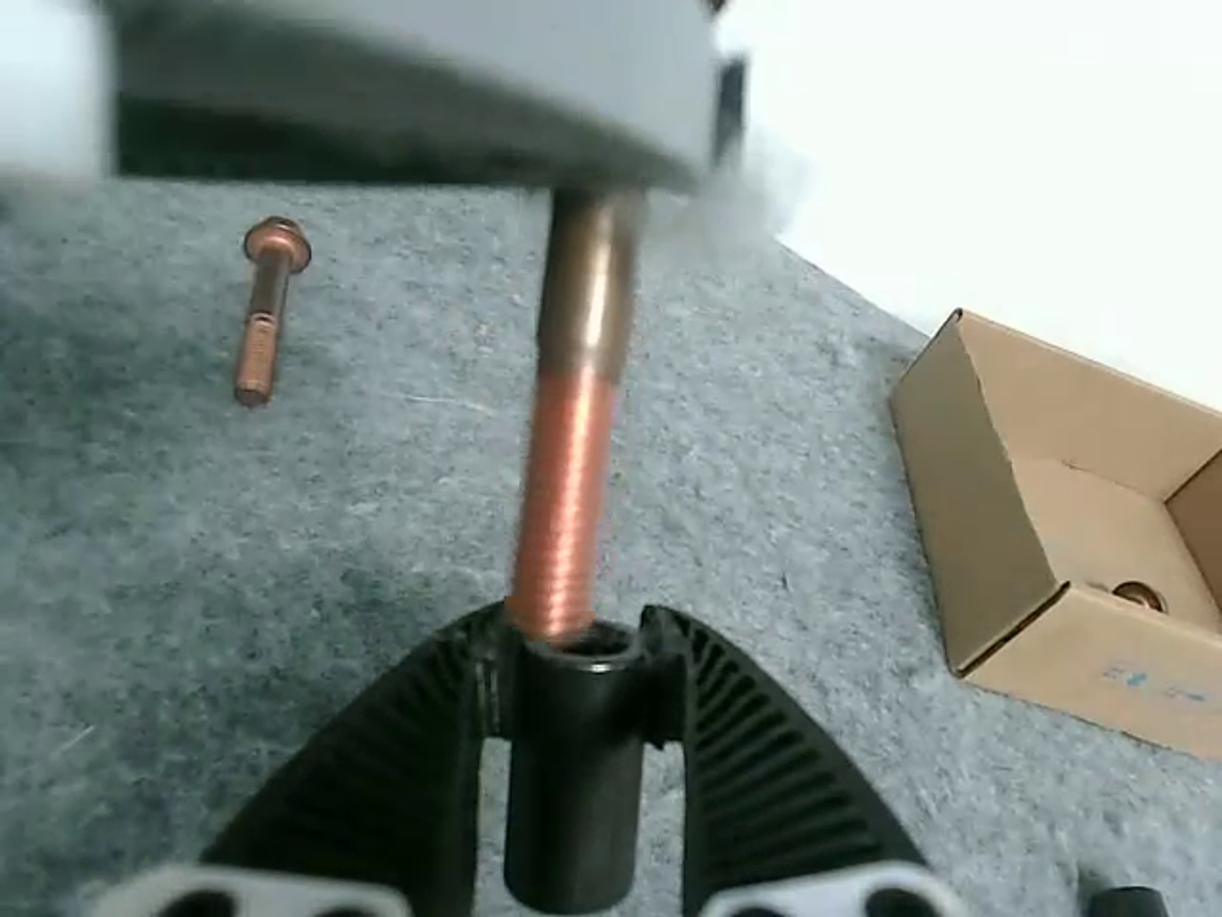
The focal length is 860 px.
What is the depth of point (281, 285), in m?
0.278
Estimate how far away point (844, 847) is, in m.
0.082
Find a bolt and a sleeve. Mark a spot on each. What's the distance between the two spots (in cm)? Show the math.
Bolt: pixel (575, 461), depth: about 11.1 cm
Sleeve: pixel (575, 767), depth: about 11.1 cm
Gap in the image plane: about 3.9 cm
Depth gap = 11.1 - 11.1 = 0.0 cm
Total distance = sqrt(gap in the image plane^2 + depth gap^2) = sqrt(3.9^2 + 0.0^2) = 3.9 cm
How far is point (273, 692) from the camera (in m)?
0.195
